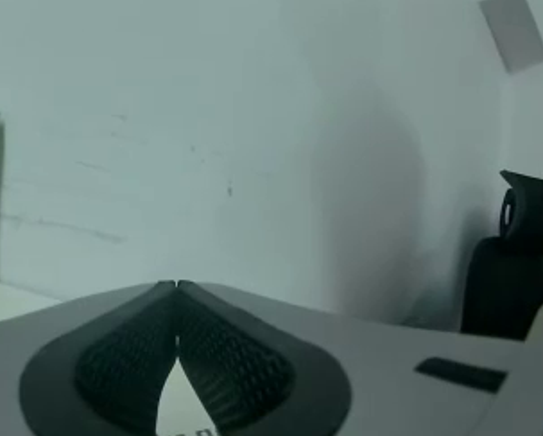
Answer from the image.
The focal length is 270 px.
1. Could you estimate how far the point at x=110, y=192 is from the camera in centimetres? Tell me briefly.
The depth at the point at x=110, y=192 is 38.4 cm.
2. For this image, determine the depth of the point at x=36, y=106. (Unit: centimetres) Use a full sentence.
The distance from the camera to the point at x=36, y=106 is 29.3 cm.
3. Camera distance of the point at x=45, y=259 in centimetres? Tell me briefly.
The point at x=45, y=259 sits 37.2 cm from the camera.
4. Need depth of the point at x=271, y=246 from the camera. (Unit: centimetres) Tell me briefly.
The point at x=271, y=246 sits 51.9 cm from the camera.
5. Is the point at x=305, y=191 more in the foreground than the point at x=106, y=155?
No.
